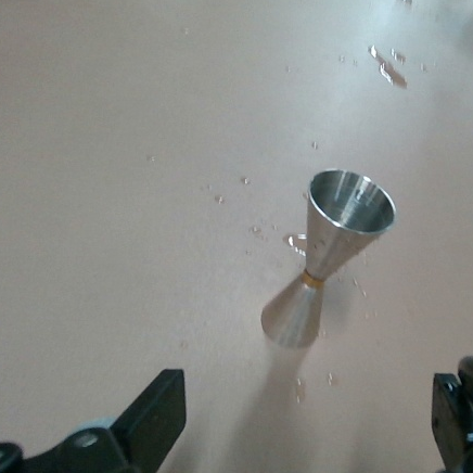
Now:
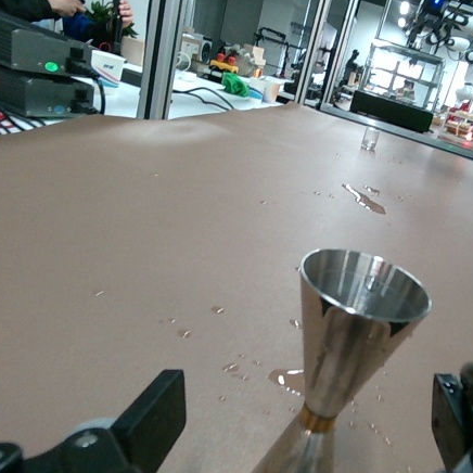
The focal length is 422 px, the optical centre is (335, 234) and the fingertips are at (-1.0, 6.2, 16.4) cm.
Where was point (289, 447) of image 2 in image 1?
[292, 293]
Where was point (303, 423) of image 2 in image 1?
[303, 280]
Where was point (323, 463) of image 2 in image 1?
[314, 306]
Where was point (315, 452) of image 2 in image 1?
[309, 299]
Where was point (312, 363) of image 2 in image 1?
[311, 247]
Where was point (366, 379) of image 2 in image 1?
[346, 261]
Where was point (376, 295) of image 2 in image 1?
[362, 204]
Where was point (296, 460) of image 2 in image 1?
[297, 302]
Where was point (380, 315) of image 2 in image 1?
[358, 226]
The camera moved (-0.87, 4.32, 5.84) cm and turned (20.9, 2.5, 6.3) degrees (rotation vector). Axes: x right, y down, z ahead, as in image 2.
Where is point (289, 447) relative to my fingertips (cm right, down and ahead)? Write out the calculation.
Same point in image 1: (292, 293)
Lens distortion: small, but the point shifts too little to triangulate reliably
Depth ≈ 16.9 cm
Right of the camera = (x - centre x) · depth / focal length = (289 - 335) · 16.9 / 422 = -1.8 cm
Down from the camera = (y - centre y) · depth / focal length = (447 - 234) · 16.9 / 422 = 8.5 cm
From the fingertips = (right, down, depth) - fingertips = (-1.8, 8.5, 16.9) - (-1.0, 6.2, 16.4) = (-0.8, 2.3, 0.5) cm
Would the fingertips close on that exact spot? no
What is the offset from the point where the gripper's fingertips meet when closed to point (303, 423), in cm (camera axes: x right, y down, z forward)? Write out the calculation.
Same point in image 1: (303, 280)
Lens distortion: small, but the point shifts too little to triangulate reliably
Depth ≈ 16.8 cm
Right of the camera = (x - centre x) · depth / focal length = (303 - 335) · 16.8 / 422 = -1.3 cm
Down from the camera = (y - centre y) · depth / focal length = (423 - 234) · 16.8 / 422 = 7.5 cm
From the fingertips = (right, down, depth) - fingertips = (-1.3, 7.5, 16.8) - (-1.0, 6.2, 16.4) = (-0.3, 1.3, 0.4) cm
Would the fingertips close on that exact spot? maybe
